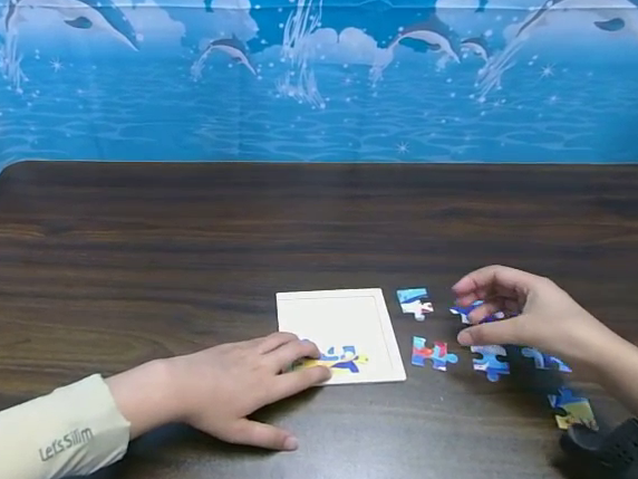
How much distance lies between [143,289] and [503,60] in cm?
49.4

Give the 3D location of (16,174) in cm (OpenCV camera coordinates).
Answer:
(-45.4, -10.7, 73.5)

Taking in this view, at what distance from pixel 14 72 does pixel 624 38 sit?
720 millimetres

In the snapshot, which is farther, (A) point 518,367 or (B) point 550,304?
(A) point 518,367

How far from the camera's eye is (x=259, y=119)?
66.7 cm

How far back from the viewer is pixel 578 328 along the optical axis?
16.51 inches

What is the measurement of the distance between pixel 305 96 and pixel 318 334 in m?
0.318

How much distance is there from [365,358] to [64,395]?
264mm

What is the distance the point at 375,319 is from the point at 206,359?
0.600 feet

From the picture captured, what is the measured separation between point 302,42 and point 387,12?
100mm

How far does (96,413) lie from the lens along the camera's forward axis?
1.171 feet

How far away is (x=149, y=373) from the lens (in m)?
0.405

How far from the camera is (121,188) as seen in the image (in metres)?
0.699

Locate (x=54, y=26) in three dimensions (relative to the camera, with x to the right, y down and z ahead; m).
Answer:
(-0.312, -0.278, 0.559)

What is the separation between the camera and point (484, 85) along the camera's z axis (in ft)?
2.077

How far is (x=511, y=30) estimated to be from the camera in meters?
0.578

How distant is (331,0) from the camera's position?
0.547m

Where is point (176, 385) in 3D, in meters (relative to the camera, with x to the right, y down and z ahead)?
(-0.108, 0.120, 0.403)

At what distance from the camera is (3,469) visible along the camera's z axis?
318 mm
